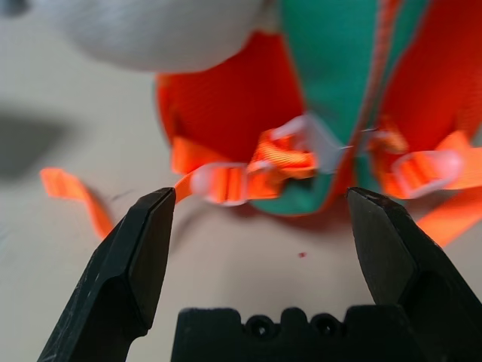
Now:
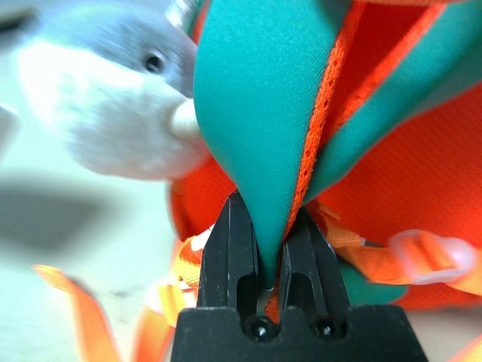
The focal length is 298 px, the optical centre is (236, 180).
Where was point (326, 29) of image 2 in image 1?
out of view
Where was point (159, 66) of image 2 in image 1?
out of view
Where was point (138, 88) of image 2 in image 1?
out of view
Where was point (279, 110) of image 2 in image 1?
out of view
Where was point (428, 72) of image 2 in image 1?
out of view
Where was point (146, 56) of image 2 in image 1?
out of view
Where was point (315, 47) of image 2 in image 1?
out of view
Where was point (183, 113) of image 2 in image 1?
out of view
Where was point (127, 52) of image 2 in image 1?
out of view
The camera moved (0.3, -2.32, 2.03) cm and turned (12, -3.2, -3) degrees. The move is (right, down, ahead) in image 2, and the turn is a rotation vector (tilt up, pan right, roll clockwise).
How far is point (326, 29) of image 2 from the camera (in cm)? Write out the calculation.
Match in image 1: out of view, so can't triangulate
Depth ≈ 6.9 cm
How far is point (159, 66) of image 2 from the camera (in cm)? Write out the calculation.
Match in image 1: out of view, so can't triangulate
Depth ≈ 9.7 cm
